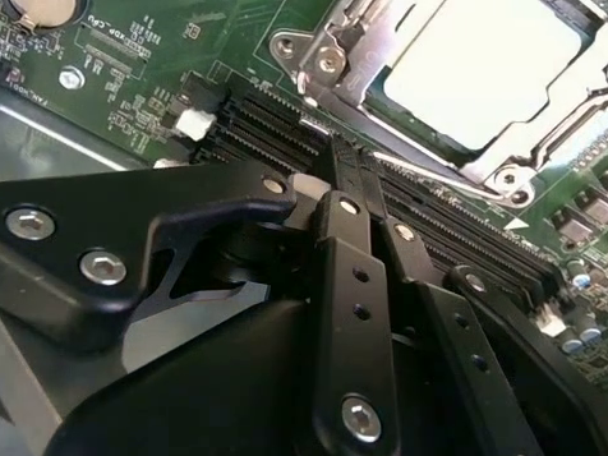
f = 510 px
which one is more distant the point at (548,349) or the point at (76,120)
The point at (76,120)
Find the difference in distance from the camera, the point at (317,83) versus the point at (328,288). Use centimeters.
Around 6.3 cm
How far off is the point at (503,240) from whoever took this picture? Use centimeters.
Around 18.3 cm
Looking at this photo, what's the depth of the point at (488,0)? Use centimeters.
Around 12.6 cm
